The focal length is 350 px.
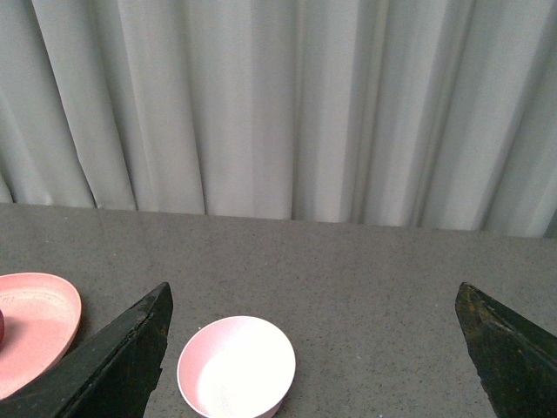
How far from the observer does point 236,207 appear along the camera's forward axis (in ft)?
2.287

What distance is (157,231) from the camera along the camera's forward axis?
643 mm

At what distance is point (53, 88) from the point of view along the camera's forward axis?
587 millimetres

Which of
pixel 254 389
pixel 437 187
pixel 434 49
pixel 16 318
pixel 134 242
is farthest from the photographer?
pixel 437 187

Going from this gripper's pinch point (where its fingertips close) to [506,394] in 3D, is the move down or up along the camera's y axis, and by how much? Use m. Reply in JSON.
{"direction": "down", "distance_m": 0.020}

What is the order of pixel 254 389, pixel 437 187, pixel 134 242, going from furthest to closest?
pixel 437 187
pixel 134 242
pixel 254 389

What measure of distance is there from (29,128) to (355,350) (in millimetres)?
662

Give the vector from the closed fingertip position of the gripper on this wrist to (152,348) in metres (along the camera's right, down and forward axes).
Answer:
(-0.040, 0.012, -0.014)

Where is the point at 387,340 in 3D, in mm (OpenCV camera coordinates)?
(138, 162, 437)

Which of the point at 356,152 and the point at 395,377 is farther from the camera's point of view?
the point at 356,152

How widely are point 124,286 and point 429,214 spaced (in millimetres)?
584

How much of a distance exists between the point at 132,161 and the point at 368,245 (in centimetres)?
46.9

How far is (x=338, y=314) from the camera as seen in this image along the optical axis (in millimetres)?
474

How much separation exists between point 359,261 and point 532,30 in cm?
41.9

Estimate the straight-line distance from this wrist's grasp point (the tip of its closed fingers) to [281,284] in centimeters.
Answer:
43.4

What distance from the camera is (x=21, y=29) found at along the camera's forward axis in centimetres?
53.5

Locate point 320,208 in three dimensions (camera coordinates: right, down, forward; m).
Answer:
(0.083, -0.009, 0.692)

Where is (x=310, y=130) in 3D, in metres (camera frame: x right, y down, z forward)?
(0.056, -0.148, 0.620)

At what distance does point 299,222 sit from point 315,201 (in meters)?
0.055

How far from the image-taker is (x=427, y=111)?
580 millimetres

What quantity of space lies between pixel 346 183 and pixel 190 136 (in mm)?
300

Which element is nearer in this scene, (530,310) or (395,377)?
(395,377)

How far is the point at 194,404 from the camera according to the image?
0.352 metres

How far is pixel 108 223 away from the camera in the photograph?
2.174 feet

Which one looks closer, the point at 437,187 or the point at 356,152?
the point at 356,152

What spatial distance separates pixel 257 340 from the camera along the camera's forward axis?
414 mm

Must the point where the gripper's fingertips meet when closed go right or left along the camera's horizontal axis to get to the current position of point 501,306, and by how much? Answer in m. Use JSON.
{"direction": "right", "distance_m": 0.048}
